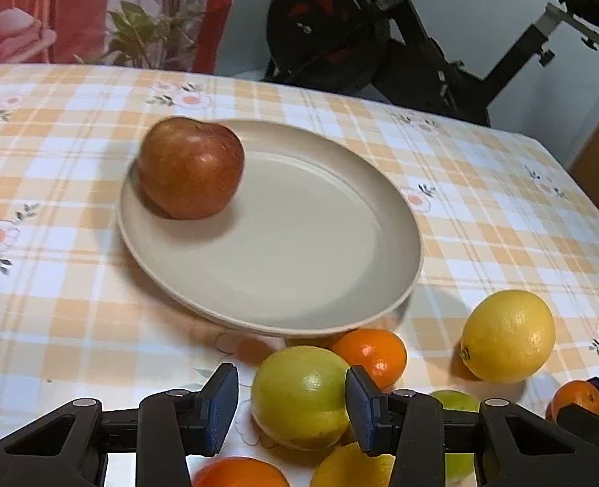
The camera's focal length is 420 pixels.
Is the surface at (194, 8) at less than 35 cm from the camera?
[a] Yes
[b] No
[b]
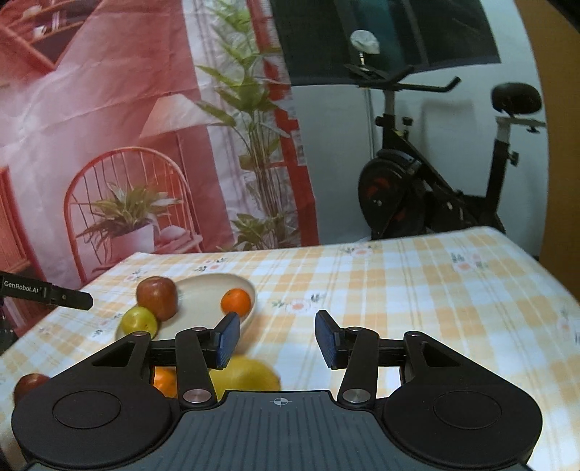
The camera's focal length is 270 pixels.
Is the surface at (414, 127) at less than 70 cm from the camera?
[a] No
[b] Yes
[a]
